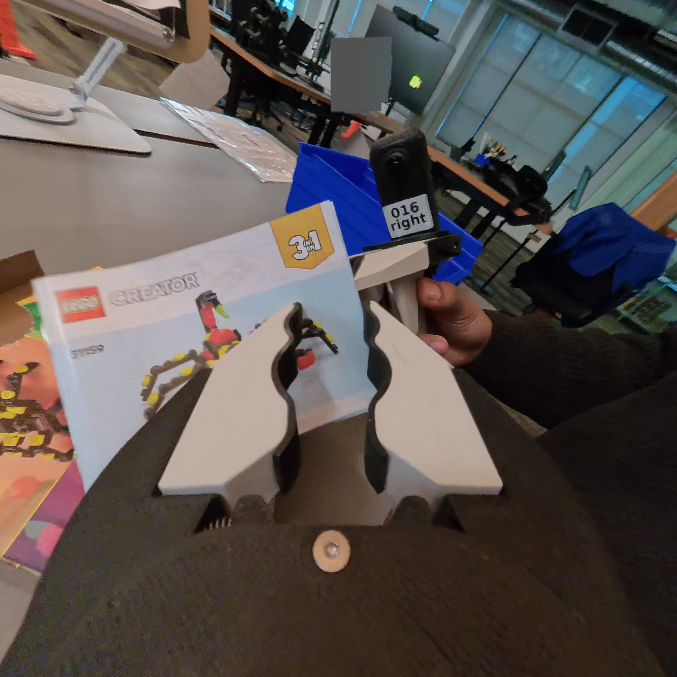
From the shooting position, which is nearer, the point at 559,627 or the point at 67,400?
the point at 559,627

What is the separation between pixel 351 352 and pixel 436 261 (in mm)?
91

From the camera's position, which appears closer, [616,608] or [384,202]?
[616,608]

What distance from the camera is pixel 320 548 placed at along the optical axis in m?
0.051

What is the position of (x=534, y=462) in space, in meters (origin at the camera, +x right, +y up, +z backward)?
(0.043, -0.027, -0.068)

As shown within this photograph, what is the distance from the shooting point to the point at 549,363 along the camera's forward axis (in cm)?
30.9

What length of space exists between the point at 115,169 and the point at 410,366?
454mm

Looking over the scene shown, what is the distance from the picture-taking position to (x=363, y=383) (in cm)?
15.4

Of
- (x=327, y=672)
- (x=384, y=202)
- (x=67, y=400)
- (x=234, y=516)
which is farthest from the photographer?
(x=384, y=202)

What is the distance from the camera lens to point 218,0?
3.498 meters

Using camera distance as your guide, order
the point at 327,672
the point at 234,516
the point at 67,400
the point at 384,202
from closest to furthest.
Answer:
the point at 327,672 < the point at 234,516 < the point at 67,400 < the point at 384,202

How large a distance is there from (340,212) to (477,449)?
43.6 centimetres

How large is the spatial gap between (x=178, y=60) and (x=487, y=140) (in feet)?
8.050

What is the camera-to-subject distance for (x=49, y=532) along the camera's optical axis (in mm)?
112

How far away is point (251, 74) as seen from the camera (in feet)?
6.998

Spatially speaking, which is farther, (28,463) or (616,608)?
(28,463)

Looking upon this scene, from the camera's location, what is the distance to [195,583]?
4.7cm

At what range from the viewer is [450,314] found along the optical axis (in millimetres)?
241

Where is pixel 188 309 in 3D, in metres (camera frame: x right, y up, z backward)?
(-0.060, 0.012, -0.126)

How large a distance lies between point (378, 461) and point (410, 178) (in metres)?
0.252

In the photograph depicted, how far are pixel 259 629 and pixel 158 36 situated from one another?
515 millimetres

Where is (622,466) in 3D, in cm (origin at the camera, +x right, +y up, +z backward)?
(20.5, -9.2, -22.8)

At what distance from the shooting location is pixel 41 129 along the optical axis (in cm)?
35.5
